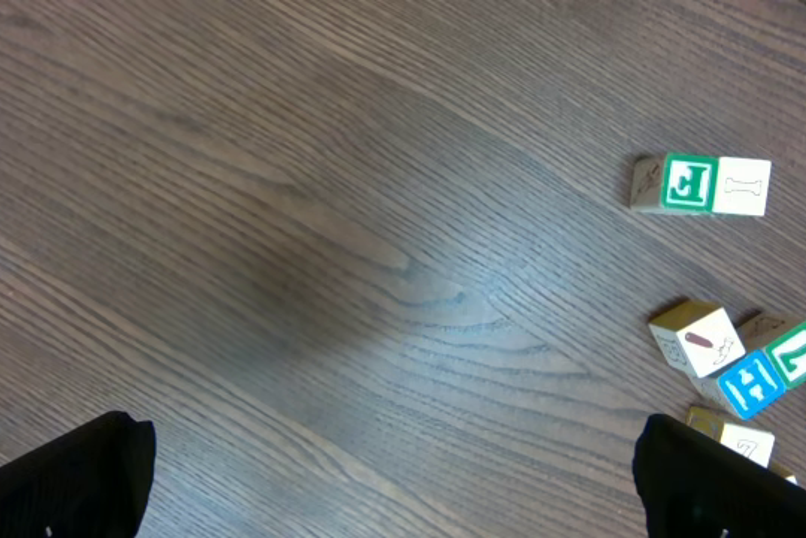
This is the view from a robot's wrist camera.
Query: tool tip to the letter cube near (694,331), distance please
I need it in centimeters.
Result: 25.0 cm.
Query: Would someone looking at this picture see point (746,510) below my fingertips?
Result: Yes.
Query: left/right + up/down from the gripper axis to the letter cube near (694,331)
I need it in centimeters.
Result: 17.9 cm to the right, 7.7 cm down.
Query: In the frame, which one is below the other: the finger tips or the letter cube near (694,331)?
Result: The finger tips.
